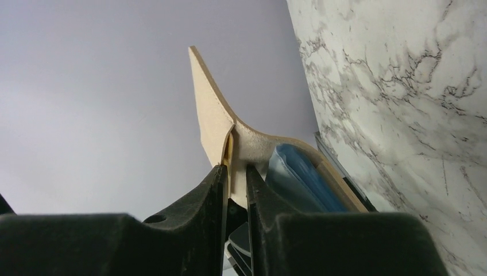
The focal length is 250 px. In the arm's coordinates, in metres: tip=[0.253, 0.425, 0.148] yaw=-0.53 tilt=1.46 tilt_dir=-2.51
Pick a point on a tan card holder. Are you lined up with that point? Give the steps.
Tan card holder: at (237, 146)
Going straight down, the gripper lands at: (469, 111)
Gap right in the image ≈ -0.016 m
Gap up in the image ≈ 0.002 m
Image right, in the arm's axes = (cos(yaw), sin(yaw)) = (cos(-0.53), sin(-0.53)) = (0.863, -0.506)
Image up, in the arm's axes = (-sin(yaw), cos(yaw)) = (0.506, 0.863)
Move = gap right × image right + gap up × image up = -0.016 × (0.863, -0.506) + 0.002 × (0.506, 0.863) = (-0.013, 0.010) m
Goal = tip + move = (0.253, 0.425) + (-0.013, 0.010) = (0.240, 0.435) m
Length of the move = √((-0.013)² + 0.010²) = 0.016 m
Lined up (within 0.02 m)? 0.016 < 0.02, so yes
